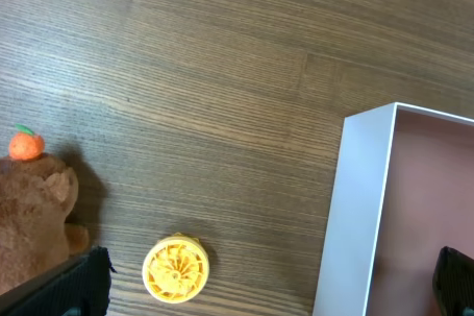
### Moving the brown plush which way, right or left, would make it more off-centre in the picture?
Left

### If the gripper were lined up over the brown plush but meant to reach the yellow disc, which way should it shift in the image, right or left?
Right

